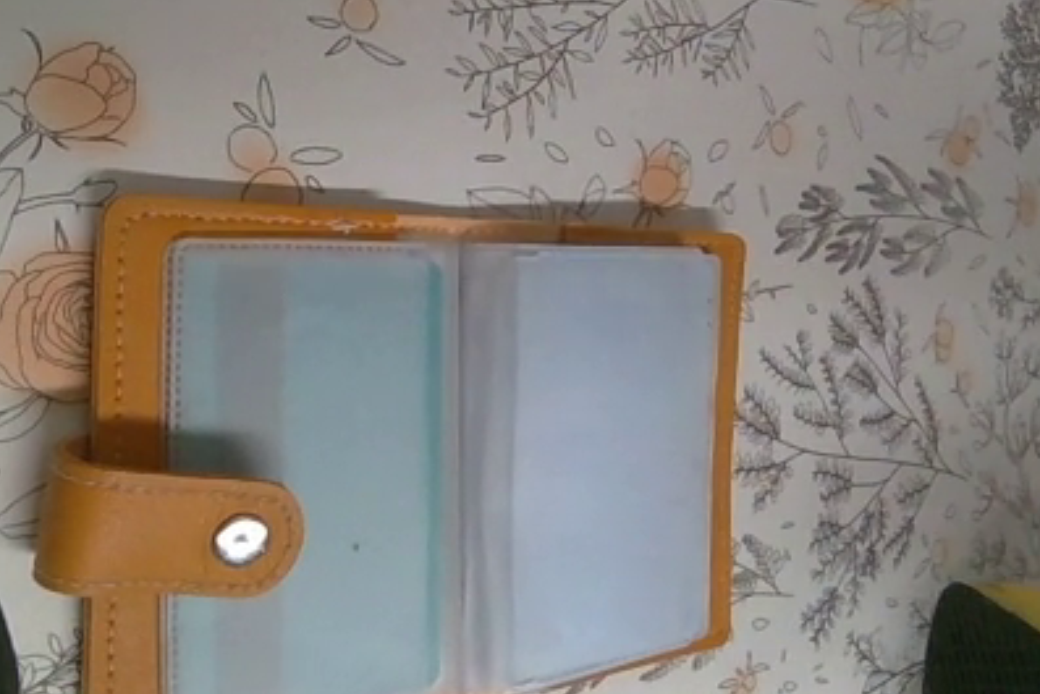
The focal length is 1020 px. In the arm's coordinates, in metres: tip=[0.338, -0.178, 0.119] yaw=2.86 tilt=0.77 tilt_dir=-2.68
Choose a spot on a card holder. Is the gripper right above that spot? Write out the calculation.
Card holder: at (467, 417)
Going straight down, the gripper lands at: (156, 498)
Offset right in the picture: about 0.067 m
Offset up in the picture: about 0.007 m
Picture right, in the arm's axes = (cos(yaw), sin(yaw)) = (cos(2.86), sin(2.86)) = (-0.961, 0.278)
Picture up, in the arm's axes = (-sin(yaw), cos(yaw)) = (-0.278, -0.961)
Move = offset right * picture right + offset up * picture up = 0.067 * (-0.961, 0.278) + 0.007 * (-0.278, -0.961) = (-0.066, 0.012) m
New position = tip + move = (0.338, -0.178) + (-0.066, 0.012) = (0.272, -0.166) m
Length of the move = sqrt((-0.066)^2 + 0.012^2) = 0.067 m
Lined up (within 0.02 m)? 0.067 >= 0.02, so no
